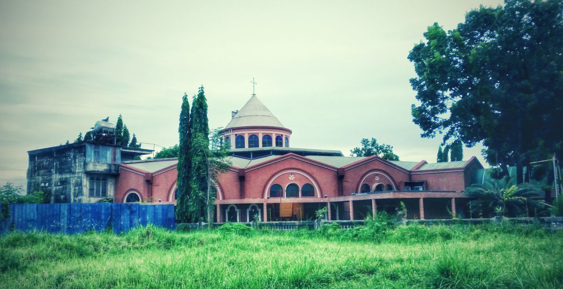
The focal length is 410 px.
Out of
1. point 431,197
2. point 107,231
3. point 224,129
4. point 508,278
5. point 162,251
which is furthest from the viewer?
point 224,129

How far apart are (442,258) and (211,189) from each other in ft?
65.4

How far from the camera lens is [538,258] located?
9.74 m

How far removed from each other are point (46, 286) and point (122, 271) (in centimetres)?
154

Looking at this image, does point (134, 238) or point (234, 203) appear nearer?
point (134, 238)

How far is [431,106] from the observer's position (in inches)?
1211

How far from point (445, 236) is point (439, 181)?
19.3m

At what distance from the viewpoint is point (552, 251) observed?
34.4 feet

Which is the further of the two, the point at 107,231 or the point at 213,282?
the point at 107,231

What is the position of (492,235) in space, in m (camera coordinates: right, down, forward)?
(7.42, 3.20, 14.48)

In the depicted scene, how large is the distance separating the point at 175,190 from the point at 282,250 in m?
19.2

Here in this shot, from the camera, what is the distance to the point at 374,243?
50.1 ft

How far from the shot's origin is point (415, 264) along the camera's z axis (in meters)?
9.82

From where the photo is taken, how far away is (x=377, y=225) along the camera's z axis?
16.7m

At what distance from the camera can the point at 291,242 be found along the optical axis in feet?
50.5

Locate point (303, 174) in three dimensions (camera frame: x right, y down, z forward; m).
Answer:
(1.66, 2.26, 30.84)

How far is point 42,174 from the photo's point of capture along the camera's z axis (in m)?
31.9

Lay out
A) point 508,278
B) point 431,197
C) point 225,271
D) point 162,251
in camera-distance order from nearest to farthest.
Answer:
1. point 508,278
2. point 225,271
3. point 162,251
4. point 431,197

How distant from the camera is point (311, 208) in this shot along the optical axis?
30984mm

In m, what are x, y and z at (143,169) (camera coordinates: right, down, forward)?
(-10.72, 1.96, 31.89)

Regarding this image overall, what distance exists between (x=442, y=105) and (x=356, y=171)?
8.02 metres

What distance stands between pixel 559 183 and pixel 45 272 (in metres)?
27.7

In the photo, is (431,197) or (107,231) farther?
(431,197)
